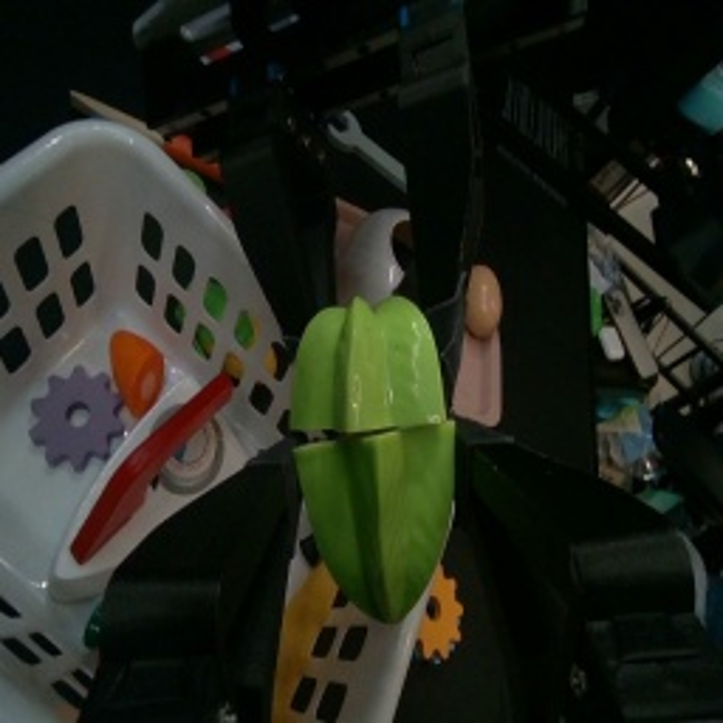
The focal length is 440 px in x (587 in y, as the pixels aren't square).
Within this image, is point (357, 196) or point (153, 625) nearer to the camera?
point (153, 625)

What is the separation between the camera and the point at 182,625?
0.07 meters

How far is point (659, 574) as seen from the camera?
71mm

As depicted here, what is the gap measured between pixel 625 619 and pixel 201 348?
0.991 feet

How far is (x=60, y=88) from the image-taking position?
0.37 meters

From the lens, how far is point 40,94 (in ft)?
1.19

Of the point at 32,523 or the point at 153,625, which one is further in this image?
the point at 32,523

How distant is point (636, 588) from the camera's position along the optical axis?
0.234ft

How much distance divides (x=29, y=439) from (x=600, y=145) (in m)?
0.76

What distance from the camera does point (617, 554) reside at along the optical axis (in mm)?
72

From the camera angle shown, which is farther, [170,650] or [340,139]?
[340,139]

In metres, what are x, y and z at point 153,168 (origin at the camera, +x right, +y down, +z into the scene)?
(-0.124, -0.088, 0.261)

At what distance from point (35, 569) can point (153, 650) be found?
0.26m

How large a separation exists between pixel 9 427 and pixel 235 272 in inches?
6.39

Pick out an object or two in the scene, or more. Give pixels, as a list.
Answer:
- purple gear [77,419]
- basket [100,255]

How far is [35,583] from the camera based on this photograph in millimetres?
256

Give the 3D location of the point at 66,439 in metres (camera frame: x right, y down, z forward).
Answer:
(-0.190, 0.036, 0.281)

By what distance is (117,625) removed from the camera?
0.07 m
